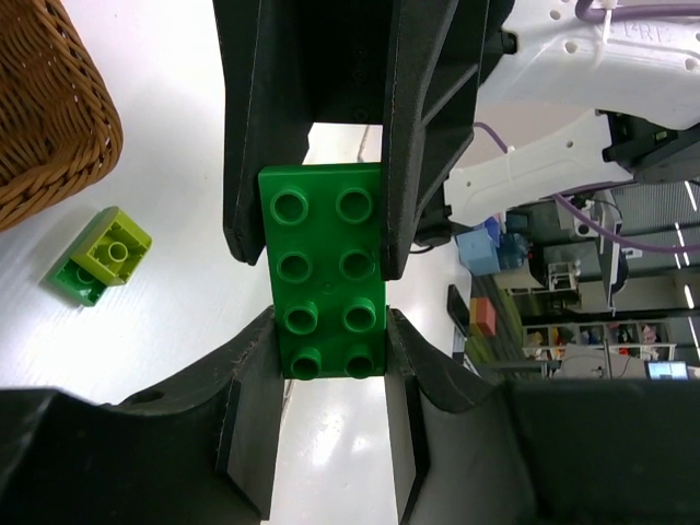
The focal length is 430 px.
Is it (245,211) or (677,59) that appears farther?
(677,59)

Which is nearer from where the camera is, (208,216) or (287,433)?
(208,216)

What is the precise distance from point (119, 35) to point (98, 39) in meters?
0.021

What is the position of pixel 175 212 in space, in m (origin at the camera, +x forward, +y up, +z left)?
(0.359, 0.042, 0.150)

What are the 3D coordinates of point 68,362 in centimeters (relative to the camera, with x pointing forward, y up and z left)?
(27.3, -6.4, 18.4)

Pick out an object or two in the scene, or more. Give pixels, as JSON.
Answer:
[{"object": "monitor", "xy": [662, 371]}]

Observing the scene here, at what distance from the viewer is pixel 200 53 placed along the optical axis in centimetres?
40.4

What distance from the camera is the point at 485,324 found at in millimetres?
2808

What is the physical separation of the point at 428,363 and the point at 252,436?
0.041m

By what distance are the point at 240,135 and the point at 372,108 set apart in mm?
68

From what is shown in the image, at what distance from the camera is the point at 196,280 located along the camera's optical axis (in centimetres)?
37.0

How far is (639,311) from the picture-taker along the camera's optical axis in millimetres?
5535

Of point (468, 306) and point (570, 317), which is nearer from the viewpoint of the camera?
point (468, 306)

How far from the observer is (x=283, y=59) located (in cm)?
12.5

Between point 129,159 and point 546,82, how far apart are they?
306mm

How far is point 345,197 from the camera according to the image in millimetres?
108

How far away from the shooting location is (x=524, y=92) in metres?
0.291

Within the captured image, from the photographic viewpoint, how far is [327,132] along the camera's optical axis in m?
0.601
